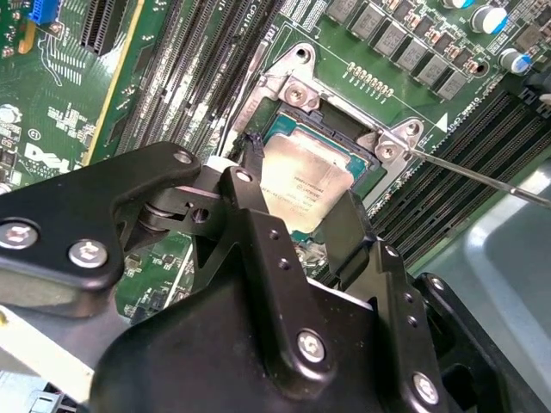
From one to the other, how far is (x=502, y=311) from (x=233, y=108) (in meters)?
0.143

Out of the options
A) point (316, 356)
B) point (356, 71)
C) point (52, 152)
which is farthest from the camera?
point (52, 152)

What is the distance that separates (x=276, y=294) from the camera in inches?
2.77

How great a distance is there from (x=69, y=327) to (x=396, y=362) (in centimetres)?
6.5

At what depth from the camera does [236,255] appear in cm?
9.1

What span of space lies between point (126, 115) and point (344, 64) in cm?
8.8

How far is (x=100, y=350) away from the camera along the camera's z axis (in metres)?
0.059

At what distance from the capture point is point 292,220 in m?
0.165

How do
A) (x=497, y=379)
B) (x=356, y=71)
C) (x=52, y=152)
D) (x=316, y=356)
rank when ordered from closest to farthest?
1. (x=316, y=356)
2. (x=497, y=379)
3. (x=356, y=71)
4. (x=52, y=152)

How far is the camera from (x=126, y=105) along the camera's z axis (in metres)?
0.127

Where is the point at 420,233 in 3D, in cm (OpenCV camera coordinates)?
(7.5, 1.5, 17.5)

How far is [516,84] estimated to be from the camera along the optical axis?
0.128m

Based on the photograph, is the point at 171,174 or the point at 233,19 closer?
the point at 171,174

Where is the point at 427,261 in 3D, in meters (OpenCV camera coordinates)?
(0.084, 0.031, 0.186)

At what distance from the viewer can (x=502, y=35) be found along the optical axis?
0.408 feet

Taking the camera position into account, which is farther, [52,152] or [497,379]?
[52,152]

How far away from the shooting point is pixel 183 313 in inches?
2.57

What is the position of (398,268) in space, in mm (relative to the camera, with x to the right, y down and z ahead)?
(41, 22, 113)

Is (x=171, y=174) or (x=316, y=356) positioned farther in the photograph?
(x=171, y=174)

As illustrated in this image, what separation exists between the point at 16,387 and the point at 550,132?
0.325 meters

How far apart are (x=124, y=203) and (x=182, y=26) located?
76 mm

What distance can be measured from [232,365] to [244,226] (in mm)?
37

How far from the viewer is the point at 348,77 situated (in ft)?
0.438
